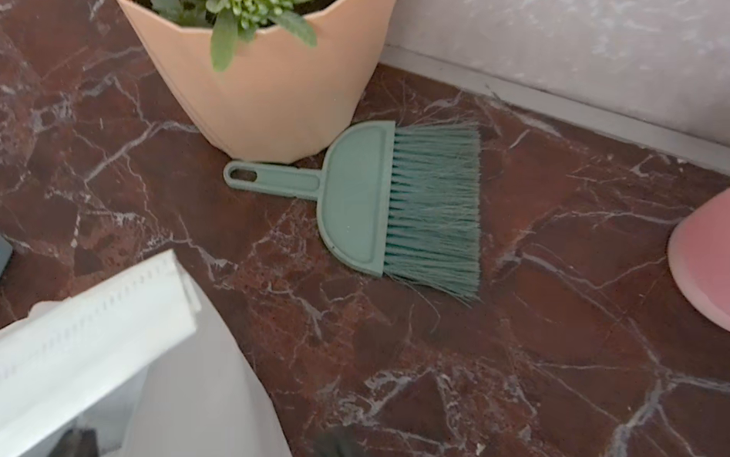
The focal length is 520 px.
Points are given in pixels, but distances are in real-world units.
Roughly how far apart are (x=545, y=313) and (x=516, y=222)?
6.1cm

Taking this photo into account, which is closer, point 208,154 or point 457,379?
point 457,379

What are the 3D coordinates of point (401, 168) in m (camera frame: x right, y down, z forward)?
(0.024, -0.045, 0.433)

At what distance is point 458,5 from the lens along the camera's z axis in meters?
0.452

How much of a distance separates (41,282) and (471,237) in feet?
1.099

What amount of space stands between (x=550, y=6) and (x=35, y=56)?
0.473 metres

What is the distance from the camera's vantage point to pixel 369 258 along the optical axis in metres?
0.407

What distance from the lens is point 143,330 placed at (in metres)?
0.117

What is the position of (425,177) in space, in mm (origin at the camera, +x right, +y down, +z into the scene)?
(41, -38, 430)

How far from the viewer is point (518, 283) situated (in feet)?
1.374

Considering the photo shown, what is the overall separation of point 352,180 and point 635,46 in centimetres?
22.0

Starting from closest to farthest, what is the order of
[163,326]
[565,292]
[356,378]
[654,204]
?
1. [163,326]
2. [356,378]
3. [565,292]
4. [654,204]

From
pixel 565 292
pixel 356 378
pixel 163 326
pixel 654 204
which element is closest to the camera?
pixel 163 326

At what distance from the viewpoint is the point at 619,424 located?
0.393 metres

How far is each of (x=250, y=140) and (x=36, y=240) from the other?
20.6 cm

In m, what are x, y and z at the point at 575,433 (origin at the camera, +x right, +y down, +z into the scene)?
(0.117, 0.112, 0.388)

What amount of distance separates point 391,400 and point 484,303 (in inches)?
3.55

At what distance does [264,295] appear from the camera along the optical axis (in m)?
0.398

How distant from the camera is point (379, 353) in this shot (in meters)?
0.392

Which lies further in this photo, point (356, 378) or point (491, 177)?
point (491, 177)

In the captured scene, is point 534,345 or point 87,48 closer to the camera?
point 534,345

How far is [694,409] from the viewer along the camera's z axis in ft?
1.316

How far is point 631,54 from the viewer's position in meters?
0.450
